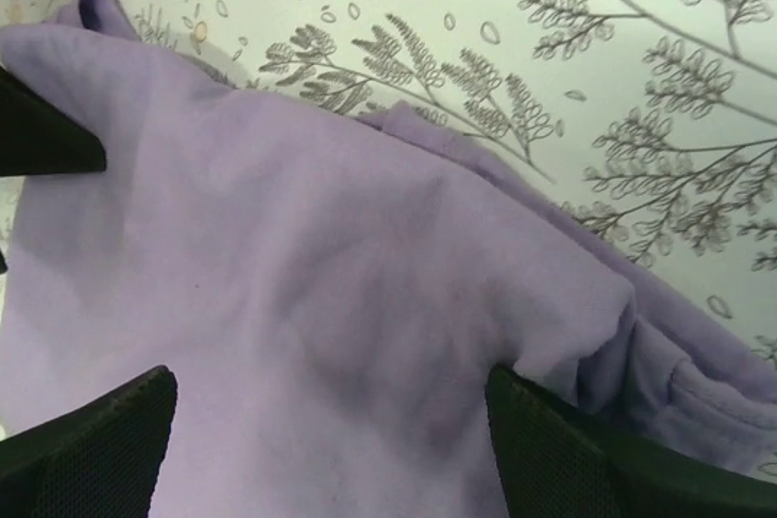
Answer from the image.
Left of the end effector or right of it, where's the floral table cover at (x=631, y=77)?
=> Going by the photo, right.
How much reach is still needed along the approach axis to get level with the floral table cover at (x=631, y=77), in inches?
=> 1.6 in ahead.
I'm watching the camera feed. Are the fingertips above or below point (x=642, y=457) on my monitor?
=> In the picture, the fingertips are above point (x=642, y=457).
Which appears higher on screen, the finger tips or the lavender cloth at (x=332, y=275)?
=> In the photo, the lavender cloth at (x=332, y=275) appears higher than the finger tips.
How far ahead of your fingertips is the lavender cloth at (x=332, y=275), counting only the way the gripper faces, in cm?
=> Still 3.8 cm.
